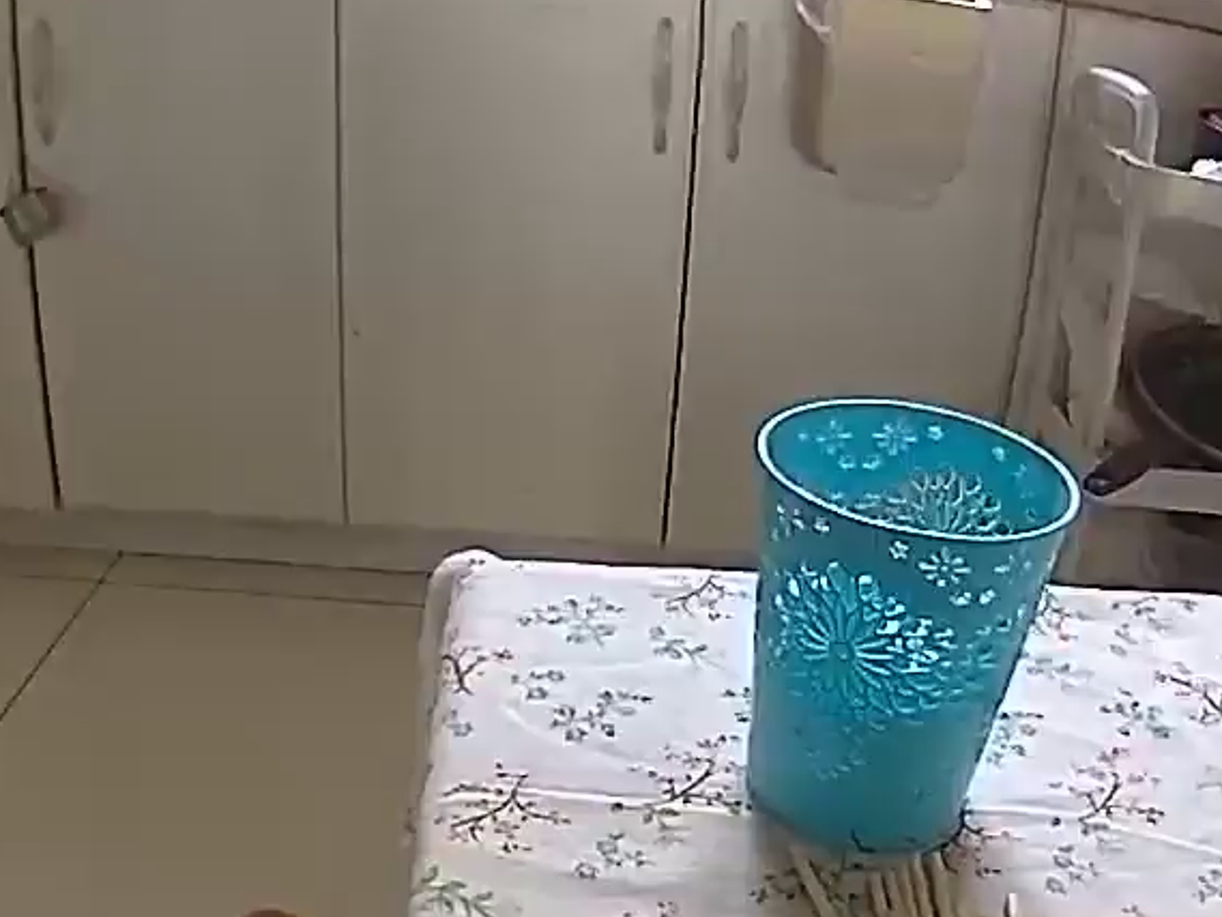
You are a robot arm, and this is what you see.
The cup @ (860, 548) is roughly 108 mm across.
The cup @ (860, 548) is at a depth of 465 mm.
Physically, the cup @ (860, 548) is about 194 mm in length.
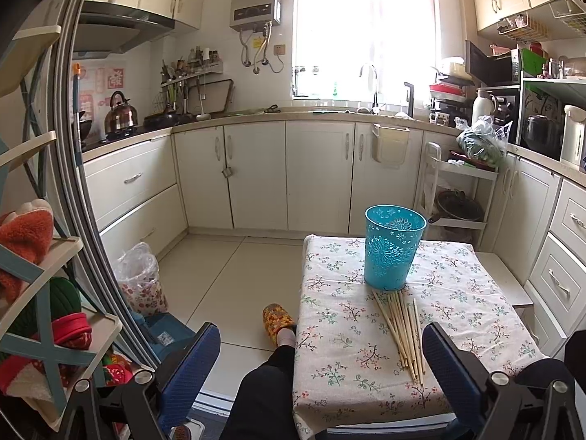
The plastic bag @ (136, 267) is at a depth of 848 mm.
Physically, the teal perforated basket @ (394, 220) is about 192 mm in length.
